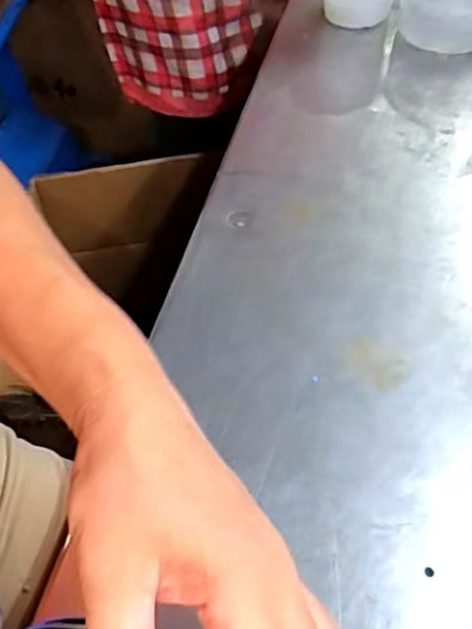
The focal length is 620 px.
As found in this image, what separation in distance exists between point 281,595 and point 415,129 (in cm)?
41.1

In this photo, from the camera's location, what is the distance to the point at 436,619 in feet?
1.014

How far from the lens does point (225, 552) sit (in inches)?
7.45

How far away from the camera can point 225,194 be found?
1.563 feet

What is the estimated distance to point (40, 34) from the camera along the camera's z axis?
4.077 ft

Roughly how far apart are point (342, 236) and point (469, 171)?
121mm

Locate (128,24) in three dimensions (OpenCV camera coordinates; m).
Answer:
(-0.156, -0.423, 0.874)

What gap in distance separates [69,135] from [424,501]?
130.4 cm

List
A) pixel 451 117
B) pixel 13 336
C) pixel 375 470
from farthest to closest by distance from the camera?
pixel 451 117, pixel 375 470, pixel 13 336

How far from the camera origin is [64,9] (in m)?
1.164

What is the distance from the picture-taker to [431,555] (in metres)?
0.324

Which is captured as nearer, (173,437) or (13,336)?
(173,437)

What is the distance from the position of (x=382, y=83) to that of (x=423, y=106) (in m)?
0.046

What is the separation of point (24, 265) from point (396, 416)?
9.14 inches

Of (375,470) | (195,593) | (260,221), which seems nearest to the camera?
(195,593)

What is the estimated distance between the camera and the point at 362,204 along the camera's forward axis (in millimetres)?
463

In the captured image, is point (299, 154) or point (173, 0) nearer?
point (299, 154)

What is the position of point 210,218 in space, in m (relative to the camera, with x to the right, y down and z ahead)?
(-0.019, -0.073, 0.462)

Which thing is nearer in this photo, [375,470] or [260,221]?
[375,470]

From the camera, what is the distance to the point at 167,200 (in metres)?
0.838

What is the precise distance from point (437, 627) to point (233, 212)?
0.962 ft

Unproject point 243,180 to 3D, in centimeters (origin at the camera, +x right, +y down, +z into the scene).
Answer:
(0.6, -10.6, 48.5)

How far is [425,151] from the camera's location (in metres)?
0.491
